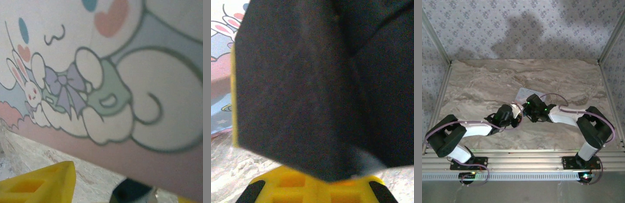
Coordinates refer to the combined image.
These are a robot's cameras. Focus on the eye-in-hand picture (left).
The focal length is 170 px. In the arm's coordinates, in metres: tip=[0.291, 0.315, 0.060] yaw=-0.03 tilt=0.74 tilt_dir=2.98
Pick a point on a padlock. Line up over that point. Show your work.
Padlock: pixel (129, 193)
Spot straight below the gripper: (164, 136)
Offset right in the picture ≈ 0.014 m (measured parallel to the ground, though from here the point appears left of the landing spot)
Offset up in the picture ≈ 0.000 m
Picture right, in the arm's axes = (cos(yaw), sin(yaw)) = (cos(-0.03), sin(-0.03)) = (1.000, -0.030)
Picture up, in the arm's axes = (-sin(yaw), cos(yaw)) = (0.030, 1.000)
Move = offset right · picture right + offset up · picture up = 0.014 · (1.000, -0.030) + 0.000 · (0.030, 1.000) = (0.014, 0.000) m
Goal = tip + move = (0.291, 0.315) + (0.014, 0.000) = (0.305, 0.315) m
Length of the move = √(0.014² + 0.000²) = 0.014 m
Lined up before moving (within 0.02 m)? 0.014 < 0.02, so yes
